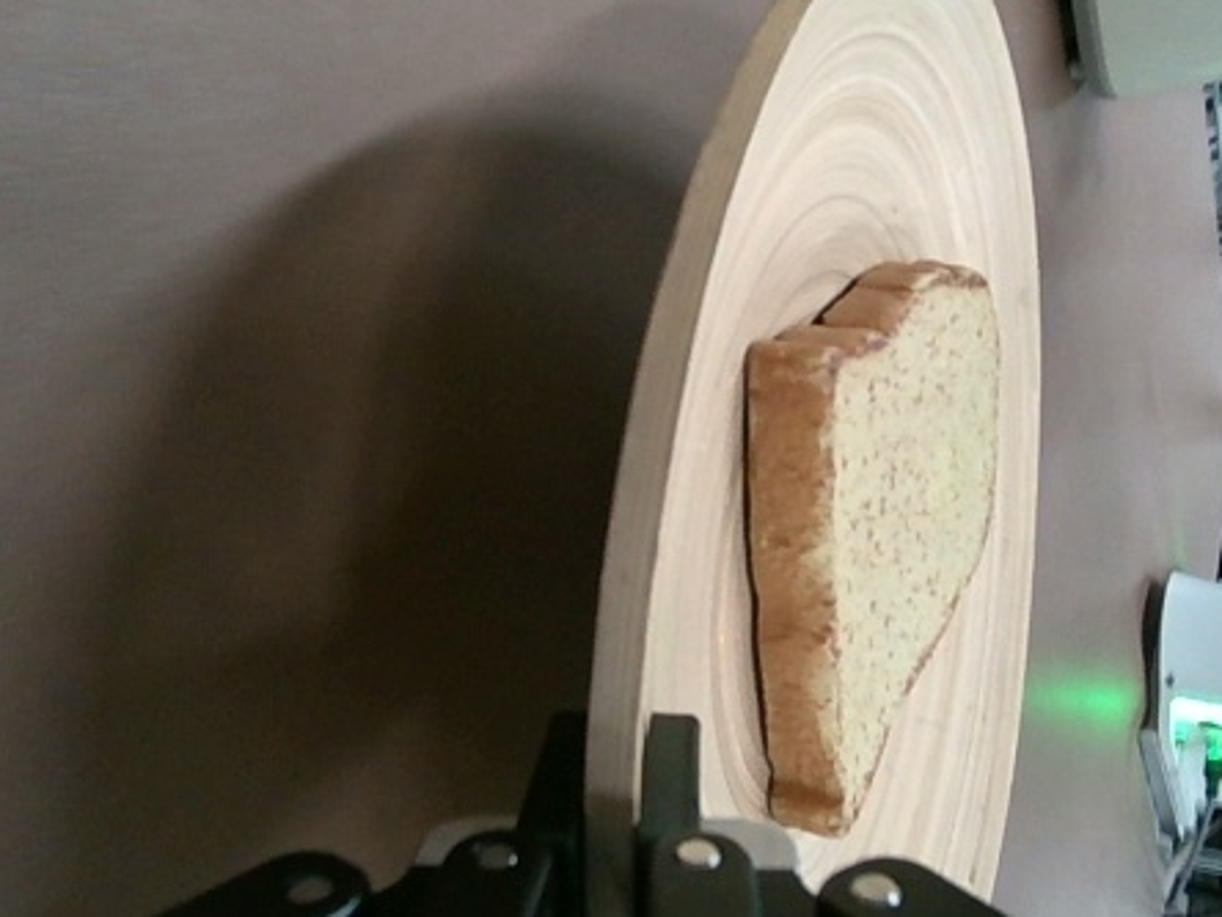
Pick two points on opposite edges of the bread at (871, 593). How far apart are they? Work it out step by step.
Physical size: about 11.1 cm
Edge pixels: (871, 271), (871, 786)
Size in the image = 786 - 271 = 515 px
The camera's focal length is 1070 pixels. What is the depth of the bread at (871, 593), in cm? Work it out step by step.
Depth = focal length * physical size / size in the image = 1070 * 11.1 / 515 = 23.1 cm
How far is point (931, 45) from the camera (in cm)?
24.8
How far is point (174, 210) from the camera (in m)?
0.175
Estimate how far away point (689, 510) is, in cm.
17.5
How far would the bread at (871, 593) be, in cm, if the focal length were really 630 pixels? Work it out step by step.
Depth = focal length * physical size / size in the image = 630 * 11.1 / 515 = 13.6 cm
